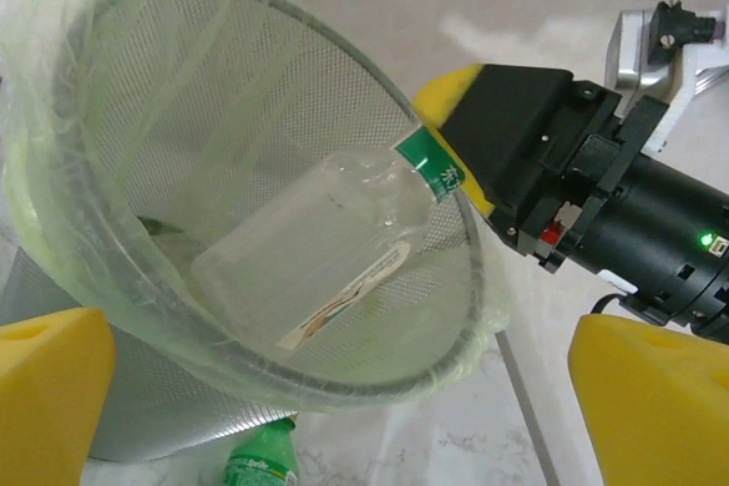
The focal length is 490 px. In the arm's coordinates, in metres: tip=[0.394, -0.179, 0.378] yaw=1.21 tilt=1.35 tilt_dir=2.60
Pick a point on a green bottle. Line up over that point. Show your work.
Green bottle: at (264, 461)
Going straight down, the gripper lands: below the picture
Offset right in the picture: about 0.164 m
Offset up in the picture: about 0.065 m
Picture right, in the arm's axes = (cos(yaw), sin(yaw)) = (cos(1.21), sin(1.21)) = (0.353, 0.936)
Picture up, in the arm's axes = (-sin(yaw), cos(yaw)) = (-0.936, 0.353)
Move = offset right * picture right + offset up * picture up = 0.164 * (0.353, 0.936) + 0.065 * (-0.936, 0.353) = (-0.003, 0.176) m
Target = tip + move = (0.394, -0.179) + (-0.003, 0.176) = (0.391, -0.003) m
Length of the move = sqrt((-0.003)^2 + 0.176^2) = 0.176 m
Lined up before moving (within 0.02 m)? 0.176 >= 0.02, so no
